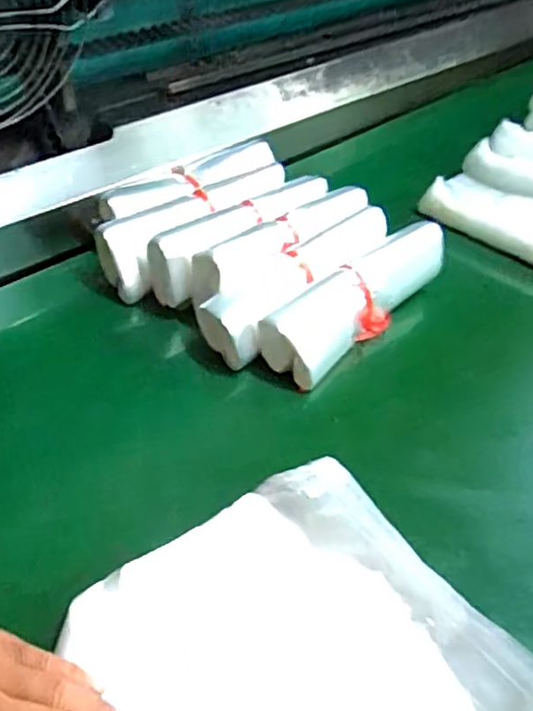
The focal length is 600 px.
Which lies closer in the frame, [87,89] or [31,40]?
[31,40]

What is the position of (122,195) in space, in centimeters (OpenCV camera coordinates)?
(-14.0, -15.0, 59.3)

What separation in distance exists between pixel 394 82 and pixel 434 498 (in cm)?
60.6

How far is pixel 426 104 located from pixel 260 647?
0.784 metres

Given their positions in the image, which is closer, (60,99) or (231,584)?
(231,584)

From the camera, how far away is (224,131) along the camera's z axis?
27.01 inches

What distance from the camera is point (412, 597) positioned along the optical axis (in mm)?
359

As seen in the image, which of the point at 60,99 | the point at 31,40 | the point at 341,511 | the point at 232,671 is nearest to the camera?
the point at 232,671

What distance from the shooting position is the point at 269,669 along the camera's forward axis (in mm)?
349

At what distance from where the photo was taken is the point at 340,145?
0.822 metres

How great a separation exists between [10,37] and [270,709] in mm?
493

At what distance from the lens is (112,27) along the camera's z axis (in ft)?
1.766

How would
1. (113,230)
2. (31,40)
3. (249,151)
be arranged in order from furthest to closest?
(249,151) → (113,230) → (31,40)

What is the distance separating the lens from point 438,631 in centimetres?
34.6

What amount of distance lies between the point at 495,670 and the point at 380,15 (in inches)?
33.10

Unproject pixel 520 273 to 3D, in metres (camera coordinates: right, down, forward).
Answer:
(0.257, -0.079, 0.678)

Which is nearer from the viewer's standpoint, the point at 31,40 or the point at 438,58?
the point at 31,40

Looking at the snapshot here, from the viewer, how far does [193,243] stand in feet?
1.777

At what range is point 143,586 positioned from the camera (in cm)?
35.6

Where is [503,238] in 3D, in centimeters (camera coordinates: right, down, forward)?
(24.1, -11.6, 68.6)

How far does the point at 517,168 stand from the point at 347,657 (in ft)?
1.906

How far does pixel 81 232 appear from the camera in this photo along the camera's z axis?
0.601 m

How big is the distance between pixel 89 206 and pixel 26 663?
1.437 feet
